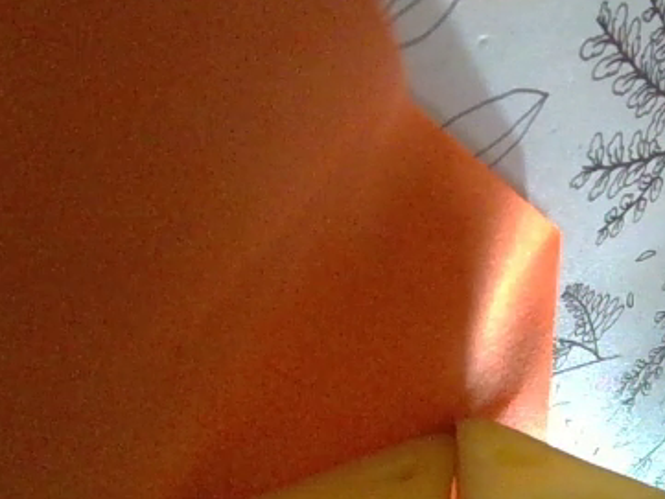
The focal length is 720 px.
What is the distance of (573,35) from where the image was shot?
0.069m

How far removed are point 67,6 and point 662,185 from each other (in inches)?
3.13

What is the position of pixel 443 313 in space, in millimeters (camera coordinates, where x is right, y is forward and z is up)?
(12, 80, -7)

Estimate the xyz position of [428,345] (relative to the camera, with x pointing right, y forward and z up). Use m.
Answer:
(0.011, 0.081, -0.011)

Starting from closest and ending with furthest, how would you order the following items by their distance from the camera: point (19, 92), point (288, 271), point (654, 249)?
point (19, 92)
point (288, 271)
point (654, 249)

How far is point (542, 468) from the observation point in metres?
0.076

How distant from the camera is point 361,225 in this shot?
6.7cm

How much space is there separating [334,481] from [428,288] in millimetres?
22

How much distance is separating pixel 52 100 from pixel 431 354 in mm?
51

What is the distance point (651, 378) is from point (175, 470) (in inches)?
3.61

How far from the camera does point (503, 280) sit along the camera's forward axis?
82 millimetres

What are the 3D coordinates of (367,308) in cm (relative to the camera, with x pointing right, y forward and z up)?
(0.4, 7.3, -0.6)

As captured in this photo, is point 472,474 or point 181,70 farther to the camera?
point 472,474

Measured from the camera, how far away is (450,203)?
71 millimetres

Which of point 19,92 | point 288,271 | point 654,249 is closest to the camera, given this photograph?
point 19,92

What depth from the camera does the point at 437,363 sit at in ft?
0.274

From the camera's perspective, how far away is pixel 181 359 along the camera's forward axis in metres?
0.064

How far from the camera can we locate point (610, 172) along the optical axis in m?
0.085

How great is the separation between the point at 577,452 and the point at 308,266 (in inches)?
3.12

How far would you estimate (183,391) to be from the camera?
65mm

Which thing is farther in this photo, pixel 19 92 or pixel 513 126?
pixel 513 126

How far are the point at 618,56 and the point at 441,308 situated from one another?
3.4 centimetres

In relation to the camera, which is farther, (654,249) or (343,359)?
(654,249)
